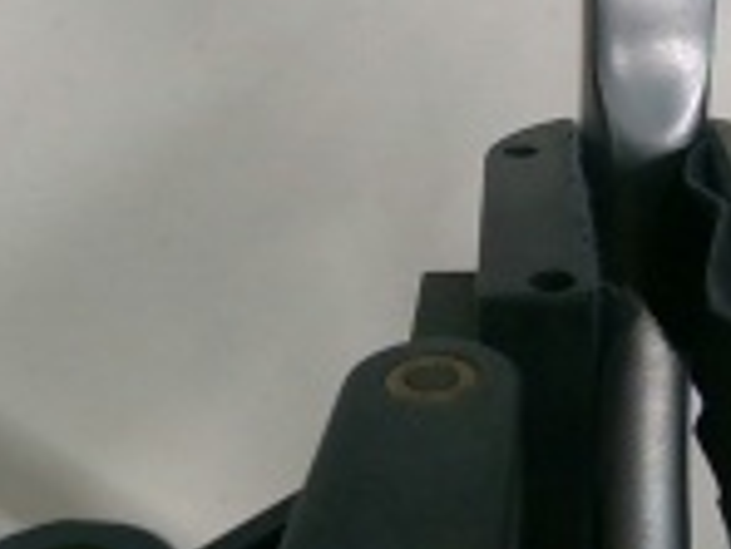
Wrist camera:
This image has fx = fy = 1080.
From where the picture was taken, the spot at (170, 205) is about 5.6 inches away.
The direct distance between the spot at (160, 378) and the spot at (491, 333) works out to 2.9 inches.
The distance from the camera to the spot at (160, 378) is 5.8 inches.
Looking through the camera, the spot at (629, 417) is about 3.7 inches away.
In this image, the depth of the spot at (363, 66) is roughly 5.7 inches.
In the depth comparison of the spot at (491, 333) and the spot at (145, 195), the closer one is the spot at (491, 333).
